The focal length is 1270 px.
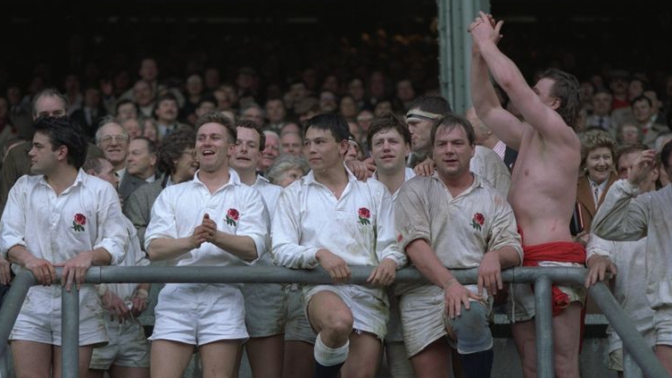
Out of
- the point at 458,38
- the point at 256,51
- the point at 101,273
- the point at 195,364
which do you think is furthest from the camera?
the point at 256,51

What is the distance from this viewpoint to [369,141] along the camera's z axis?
7367 mm

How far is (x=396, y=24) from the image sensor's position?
58.7 feet

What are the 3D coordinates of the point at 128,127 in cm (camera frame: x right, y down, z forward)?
(-170, -51, 1047)

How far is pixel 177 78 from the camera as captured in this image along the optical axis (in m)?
14.1

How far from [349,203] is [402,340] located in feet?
2.51

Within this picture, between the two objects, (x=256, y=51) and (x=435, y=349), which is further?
(x=256, y=51)

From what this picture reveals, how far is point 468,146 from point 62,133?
2.20m

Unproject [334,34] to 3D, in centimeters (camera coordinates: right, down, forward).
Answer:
(-2, -212, 1751)

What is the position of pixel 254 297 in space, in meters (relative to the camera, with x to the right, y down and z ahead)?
(-0.44, 0.58, 6.88)

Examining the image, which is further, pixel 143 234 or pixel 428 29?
pixel 428 29

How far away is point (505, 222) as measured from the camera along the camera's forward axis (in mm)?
6402

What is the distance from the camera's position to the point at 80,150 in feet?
22.9

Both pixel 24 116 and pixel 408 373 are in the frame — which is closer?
pixel 408 373

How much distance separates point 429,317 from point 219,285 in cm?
110

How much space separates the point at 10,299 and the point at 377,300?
182 centimetres

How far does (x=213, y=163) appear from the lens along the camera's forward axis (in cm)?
686

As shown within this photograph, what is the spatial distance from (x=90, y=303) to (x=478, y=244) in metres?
2.06

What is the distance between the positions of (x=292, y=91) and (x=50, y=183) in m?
6.73

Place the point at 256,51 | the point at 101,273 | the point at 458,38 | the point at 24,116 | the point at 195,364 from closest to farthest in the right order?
the point at 101,273 < the point at 195,364 < the point at 458,38 < the point at 24,116 < the point at 256,51

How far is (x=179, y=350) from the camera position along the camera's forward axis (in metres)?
6.48

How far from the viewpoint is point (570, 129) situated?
6.41 m

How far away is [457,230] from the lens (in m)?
6.50
